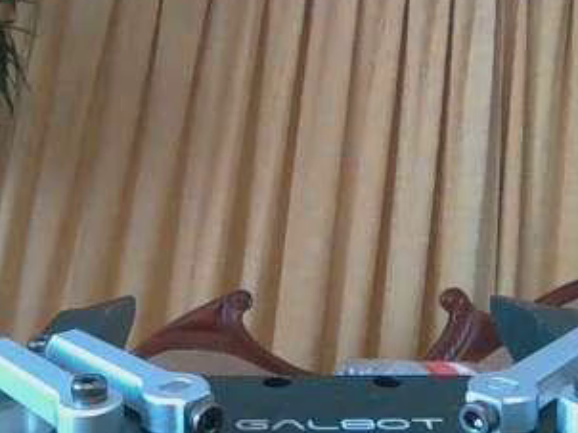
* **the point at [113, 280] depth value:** 2499 mm
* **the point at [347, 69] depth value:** 2569 mm
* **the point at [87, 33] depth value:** 2564 mm
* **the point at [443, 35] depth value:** 2560 mm
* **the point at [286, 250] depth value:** 2508 mm
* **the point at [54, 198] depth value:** 2513 mm
